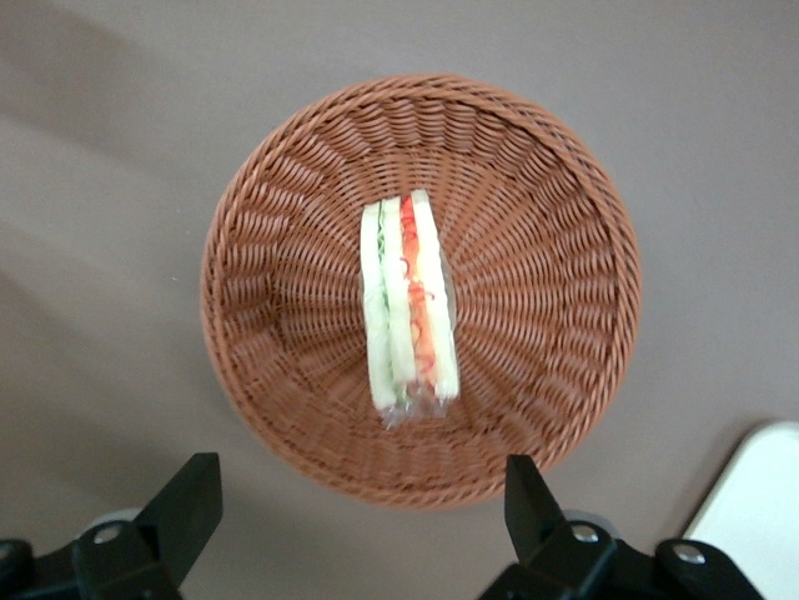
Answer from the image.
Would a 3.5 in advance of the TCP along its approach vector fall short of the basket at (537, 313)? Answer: Yes
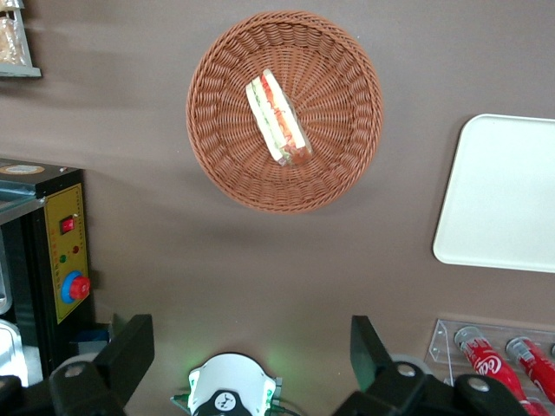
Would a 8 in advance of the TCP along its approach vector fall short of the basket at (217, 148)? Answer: Yes
